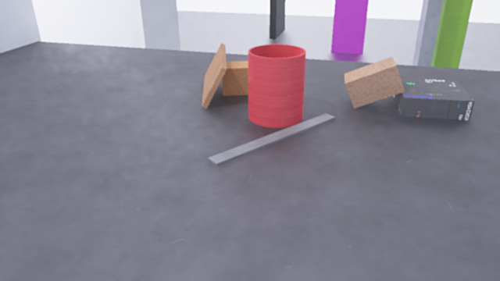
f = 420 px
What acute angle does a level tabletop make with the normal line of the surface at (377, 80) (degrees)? 0°
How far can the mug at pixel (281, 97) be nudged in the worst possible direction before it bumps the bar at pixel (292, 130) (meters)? 0.006 m
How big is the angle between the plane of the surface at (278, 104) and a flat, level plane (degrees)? 90°
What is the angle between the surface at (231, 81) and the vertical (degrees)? 0°
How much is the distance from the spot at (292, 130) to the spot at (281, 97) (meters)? 0.052 m
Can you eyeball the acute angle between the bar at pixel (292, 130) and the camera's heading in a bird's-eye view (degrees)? 51°
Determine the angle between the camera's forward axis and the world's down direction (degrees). 64°
